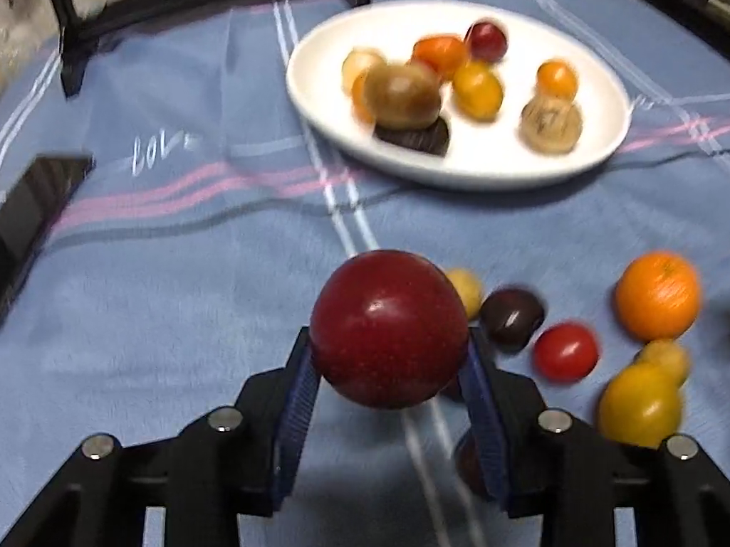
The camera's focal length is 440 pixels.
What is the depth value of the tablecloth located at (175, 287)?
21.2 centimeters

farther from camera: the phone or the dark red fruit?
the phone

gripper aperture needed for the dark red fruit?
4.0 centimeters

